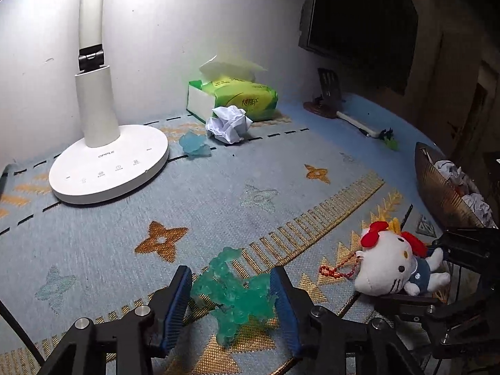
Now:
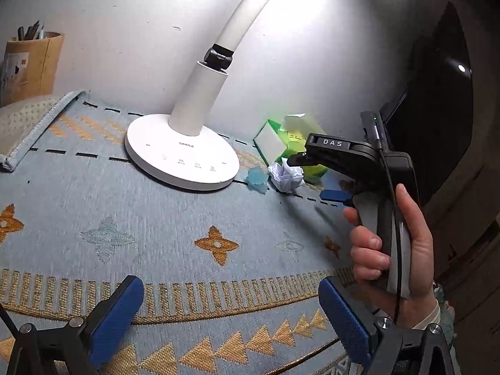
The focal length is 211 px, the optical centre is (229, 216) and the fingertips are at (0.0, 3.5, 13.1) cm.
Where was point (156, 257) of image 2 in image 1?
[99, 286]
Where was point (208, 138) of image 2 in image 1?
[129, 134]
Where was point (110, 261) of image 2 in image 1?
[62, 310]
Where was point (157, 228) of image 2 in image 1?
[95, 254]
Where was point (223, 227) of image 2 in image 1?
[165, 217]
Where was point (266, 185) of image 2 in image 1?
[208, 145]
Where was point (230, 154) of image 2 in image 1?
[155, 136]
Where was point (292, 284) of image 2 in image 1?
[275, 243]
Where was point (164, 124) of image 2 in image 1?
[82, 148]
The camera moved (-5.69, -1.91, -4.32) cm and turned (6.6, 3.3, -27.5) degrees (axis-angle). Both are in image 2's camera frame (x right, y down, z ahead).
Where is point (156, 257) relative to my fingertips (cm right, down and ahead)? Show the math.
Same point in image 1: (99, 286)
Lens distortion: too large to triangulate
Depth by eye ≈ 15.7 cm
Right of the camera ≈ -5.7 cm
Down from the camera ≈ 3.2 cm
Offset = (right, down, depth) - fingertips = (-5.7, 3.2, 15.7) - (0.0, 3.5, 13.1) = (-5.7, -0.3, 2.6) cm
Between the fingers? no
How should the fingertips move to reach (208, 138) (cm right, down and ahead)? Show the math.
Same point in image 1: (129, 134)
Lens distortion: too large to triangulate
Depth by eye ≈ 29.5 cm
Right of the camera ≈ -3.0 cm
Down from the camera ≈ -11.4 cm
Offset = (right, down, depth) - fingertips = (-3.0, -11.4, 29.5) - (0.0, 3.5, 13.1) = (-3.0, -14.9, 16.4) cm
Between the fingers? no
